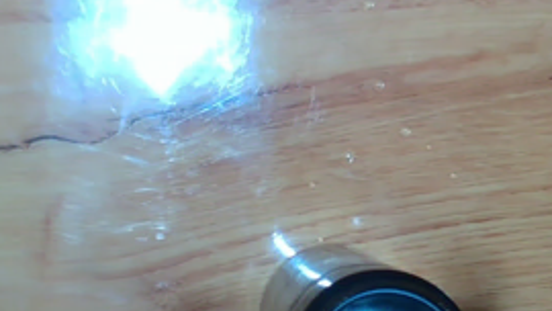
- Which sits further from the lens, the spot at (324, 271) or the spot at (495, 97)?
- The spot at (495, 97)
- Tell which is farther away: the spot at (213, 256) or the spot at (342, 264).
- The spot at (213, 256)
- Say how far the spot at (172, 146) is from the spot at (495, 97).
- Approximately 150 millimeters
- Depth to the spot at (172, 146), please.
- Approximately 423 millimeters
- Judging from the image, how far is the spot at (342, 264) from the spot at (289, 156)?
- Approximately 80 millimeters
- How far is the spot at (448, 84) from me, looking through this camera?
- Approximately 437 millimeters
